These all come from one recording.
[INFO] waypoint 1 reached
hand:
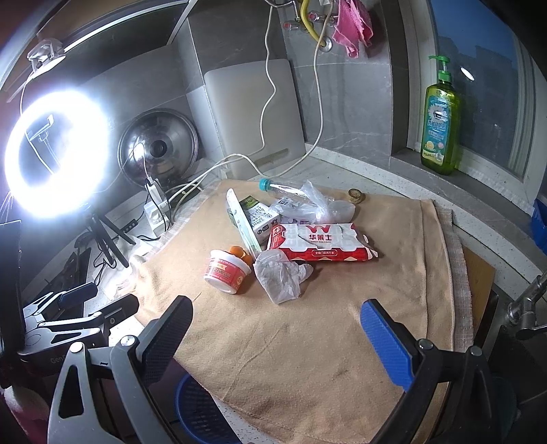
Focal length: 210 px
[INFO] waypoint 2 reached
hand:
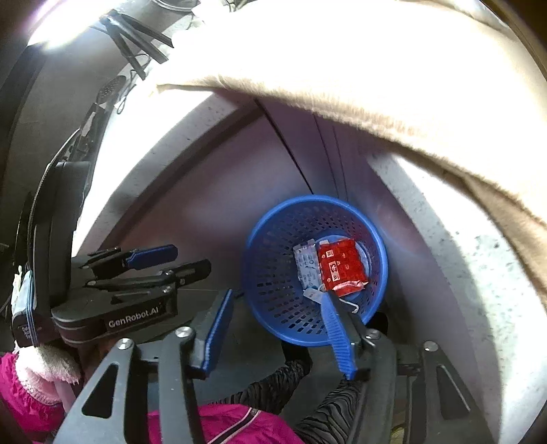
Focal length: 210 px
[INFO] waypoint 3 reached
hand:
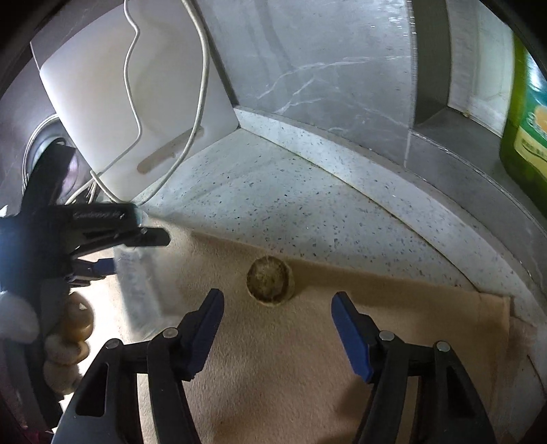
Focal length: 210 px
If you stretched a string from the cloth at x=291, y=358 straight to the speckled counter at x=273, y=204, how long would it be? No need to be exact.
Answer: I'd say 16 cm.
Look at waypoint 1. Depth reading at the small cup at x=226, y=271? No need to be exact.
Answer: It's roughly 30 cm from the lens.
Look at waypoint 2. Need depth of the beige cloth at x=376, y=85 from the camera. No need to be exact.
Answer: 6 cm, roughly.
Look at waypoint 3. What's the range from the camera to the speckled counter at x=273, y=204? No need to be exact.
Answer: That's 23 cm.
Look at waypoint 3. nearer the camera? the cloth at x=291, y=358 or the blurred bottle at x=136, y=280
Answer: It's the cloth.
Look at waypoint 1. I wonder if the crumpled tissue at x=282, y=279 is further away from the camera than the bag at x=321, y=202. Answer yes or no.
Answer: no
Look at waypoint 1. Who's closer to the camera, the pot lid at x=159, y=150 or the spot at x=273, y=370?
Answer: The spot at x=273, y=370 is in front.
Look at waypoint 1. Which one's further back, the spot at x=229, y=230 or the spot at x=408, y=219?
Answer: My answer is the spot at x=229, y=230.
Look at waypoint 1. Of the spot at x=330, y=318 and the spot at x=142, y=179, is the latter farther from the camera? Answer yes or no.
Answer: yes
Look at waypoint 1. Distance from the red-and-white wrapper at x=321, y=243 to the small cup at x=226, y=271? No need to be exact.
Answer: The distance is about 15 cm.
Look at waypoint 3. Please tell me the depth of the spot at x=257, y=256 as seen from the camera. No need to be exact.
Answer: Depth: 18 cm.
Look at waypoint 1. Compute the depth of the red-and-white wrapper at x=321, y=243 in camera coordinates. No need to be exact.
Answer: The camera is 33 cm from the red-and-white wrapper at x=321, y=243.
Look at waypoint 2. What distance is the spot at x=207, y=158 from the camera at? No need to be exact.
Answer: About 22 cm from the camera.
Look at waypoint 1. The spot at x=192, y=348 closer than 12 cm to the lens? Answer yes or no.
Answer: no
